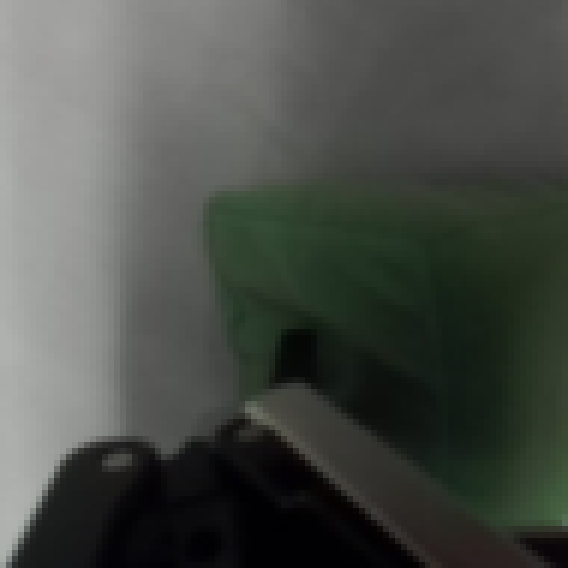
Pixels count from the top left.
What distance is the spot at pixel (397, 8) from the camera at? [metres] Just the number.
0.155
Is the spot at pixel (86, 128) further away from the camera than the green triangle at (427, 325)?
Yep
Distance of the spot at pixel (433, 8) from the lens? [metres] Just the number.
0.155
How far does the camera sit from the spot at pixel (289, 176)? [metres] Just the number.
0.168
